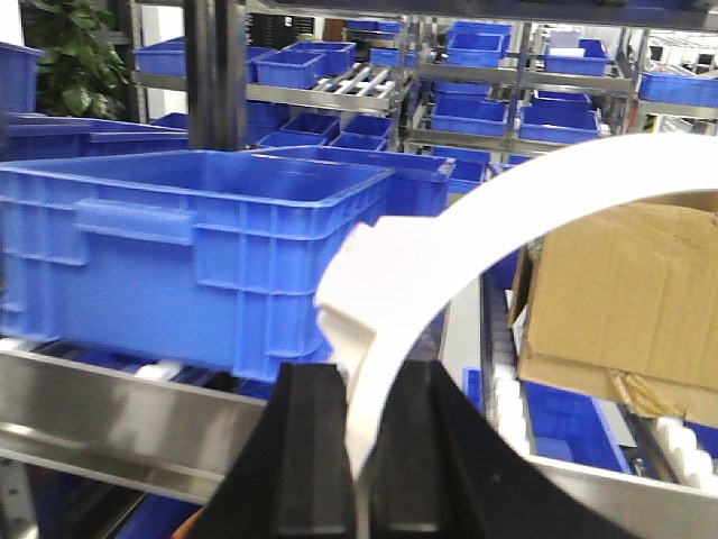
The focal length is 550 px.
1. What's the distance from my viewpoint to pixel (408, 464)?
8.5 centimetres
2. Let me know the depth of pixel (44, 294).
50.1 centimetres
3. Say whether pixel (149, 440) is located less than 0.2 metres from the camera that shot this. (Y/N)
N
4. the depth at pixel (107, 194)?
47.0 centimetres
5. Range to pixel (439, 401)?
9.7 centimetres
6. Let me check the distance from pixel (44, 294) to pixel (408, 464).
50.6 centimetres
